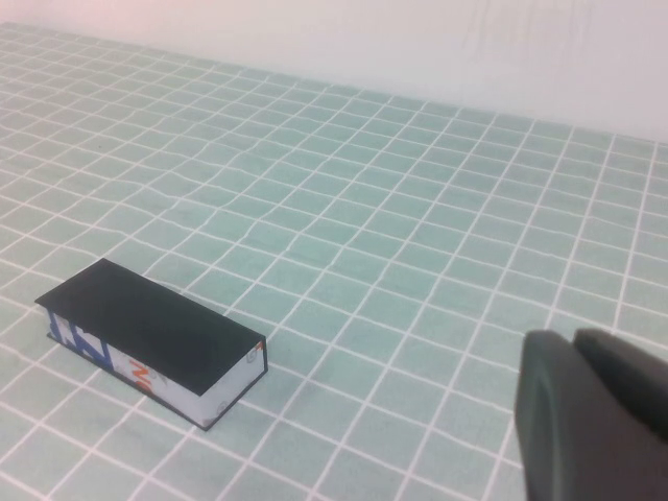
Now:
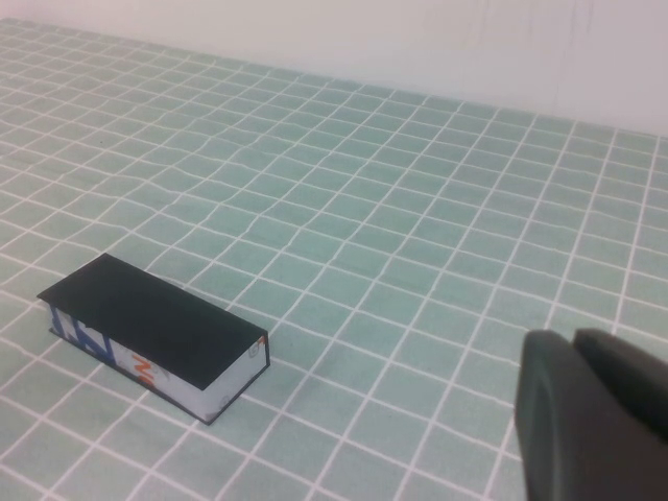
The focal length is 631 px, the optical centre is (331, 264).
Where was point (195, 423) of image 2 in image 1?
[193, 428]
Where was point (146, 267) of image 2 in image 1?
[144, 272]
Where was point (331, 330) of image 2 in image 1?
[329, 335]
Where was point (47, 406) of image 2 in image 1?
[44, 411]
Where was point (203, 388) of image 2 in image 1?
[200, 394]
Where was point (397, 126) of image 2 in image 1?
[395, 132]
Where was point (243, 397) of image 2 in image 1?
[241, 402]
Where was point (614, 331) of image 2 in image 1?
[613, 333]
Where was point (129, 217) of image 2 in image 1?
[128, 222]
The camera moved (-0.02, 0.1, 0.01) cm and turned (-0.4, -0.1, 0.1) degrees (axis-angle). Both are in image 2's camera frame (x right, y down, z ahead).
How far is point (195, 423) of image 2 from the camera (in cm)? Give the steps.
Same point in image 1: (193, 428)
Lens distortion: small
Without the rotation = (193, 428) rotated by (0.4, 0.1, -0.1) degrees = (195, 423)
Disparity in x = 195 - 195 = 0 px, too small to triangulate
Depth: about 43.7 cm
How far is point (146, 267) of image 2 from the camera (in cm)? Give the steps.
Same point in image 1: (144, 272)
Lens distortion: small
Without the rotation = (144, 272) rotated by (0.4, 0.1, -0.1) degrees = (145, 268)
Disparity in x = 145 - 146 = -1 px, too small to triangulate
Depth: about 57.2 cm
